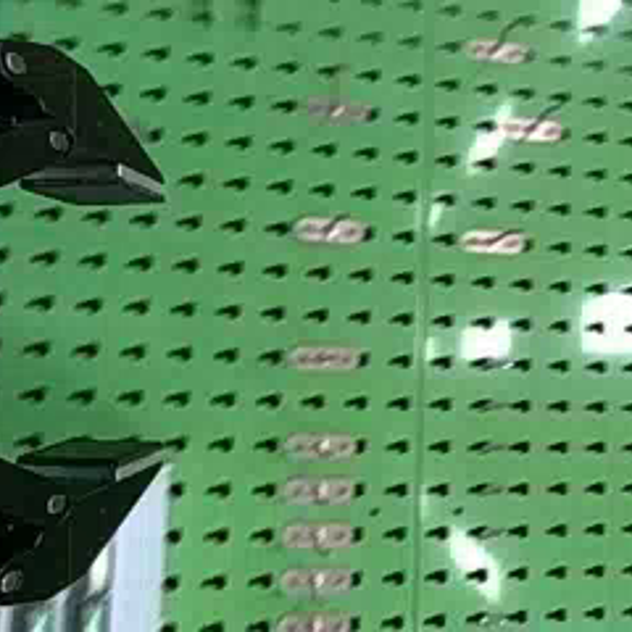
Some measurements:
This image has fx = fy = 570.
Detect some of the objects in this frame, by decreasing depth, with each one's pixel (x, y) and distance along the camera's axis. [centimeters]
1. metal pegboard hook: [499, 48]; 72.9 cm
2. metal pegboard hook: [335, 75]; 69.2 cm

